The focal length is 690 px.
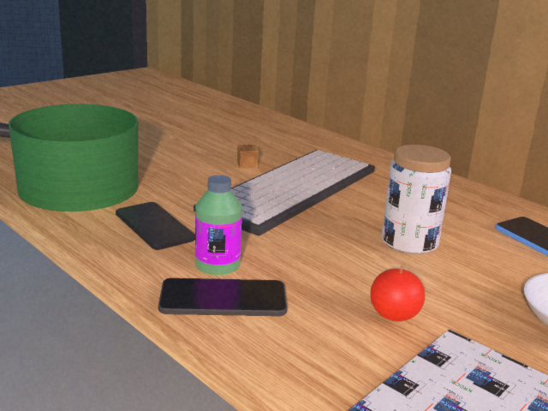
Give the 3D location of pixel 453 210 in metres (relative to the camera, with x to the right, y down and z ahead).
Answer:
(0.299, 0.008, 1.151)

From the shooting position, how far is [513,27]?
1150 millimetres

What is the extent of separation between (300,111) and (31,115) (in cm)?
62.5

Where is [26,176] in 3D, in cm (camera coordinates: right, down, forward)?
(-38.0, -4.4, 106.2)

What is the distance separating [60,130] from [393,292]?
2.250ft

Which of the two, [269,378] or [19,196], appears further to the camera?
[19,196]

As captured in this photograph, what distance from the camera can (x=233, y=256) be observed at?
2.999 feet

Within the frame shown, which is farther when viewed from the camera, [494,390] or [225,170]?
[225,170]

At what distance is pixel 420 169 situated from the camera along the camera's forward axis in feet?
3.095

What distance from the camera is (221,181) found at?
884 mm

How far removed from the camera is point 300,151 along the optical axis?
137.5 cm

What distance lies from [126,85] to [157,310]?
41.73 inches

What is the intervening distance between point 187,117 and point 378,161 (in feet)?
1.498

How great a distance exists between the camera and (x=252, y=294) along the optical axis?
33.88 inches

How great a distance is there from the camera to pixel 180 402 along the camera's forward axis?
164.3 centimetres

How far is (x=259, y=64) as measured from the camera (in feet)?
5.342

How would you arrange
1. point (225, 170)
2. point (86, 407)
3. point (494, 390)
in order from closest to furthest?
point (494, 390) < point (225, 170) < point (86, 407)

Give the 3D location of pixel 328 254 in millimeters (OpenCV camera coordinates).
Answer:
(77, 70, 984)

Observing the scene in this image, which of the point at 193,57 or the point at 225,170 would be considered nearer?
the point at 225,170

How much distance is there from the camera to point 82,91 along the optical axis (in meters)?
1.695

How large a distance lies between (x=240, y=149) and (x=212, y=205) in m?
0.400

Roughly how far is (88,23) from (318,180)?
1648mm

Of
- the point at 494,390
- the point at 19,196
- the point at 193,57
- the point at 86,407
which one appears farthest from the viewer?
the point at 193,57
